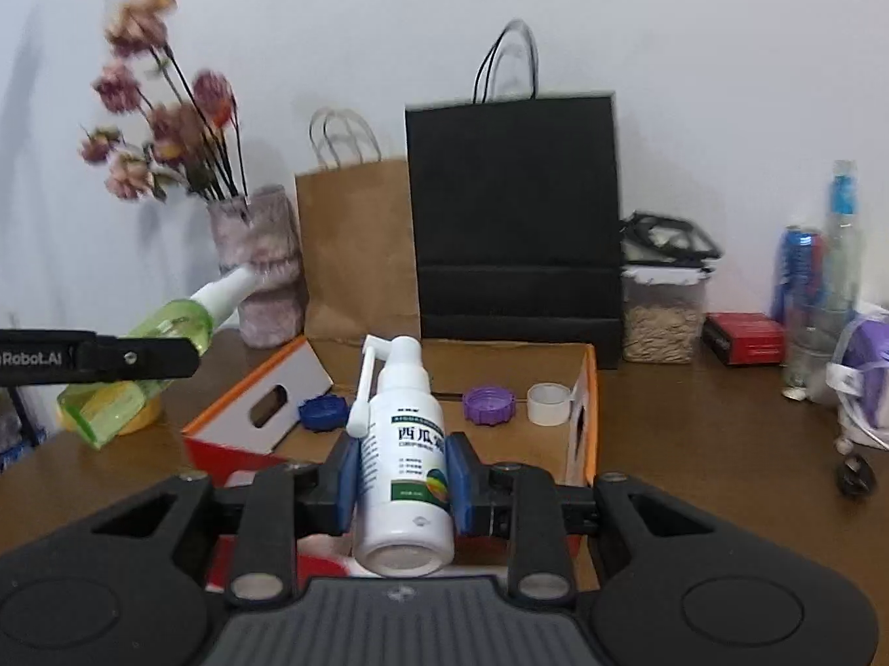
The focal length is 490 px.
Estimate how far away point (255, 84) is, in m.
0.713
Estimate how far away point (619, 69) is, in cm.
52.1
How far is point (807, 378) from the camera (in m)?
0.413
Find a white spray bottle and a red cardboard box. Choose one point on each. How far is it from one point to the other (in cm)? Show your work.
White spray bottle: pixel (403, 528), depth ≈ 10.6 cm
Red cardboard box: pixel (738, 336), depth ≈ 49.4 cm
Gap across the image ≈ 41.1 cm
Depth gap = 49.4 − 10.6 = 38.8 cm
Straight-line distance = √(gap across the image² + depth gap²) = √(41.1² + 38.8²) = 56.5 cm
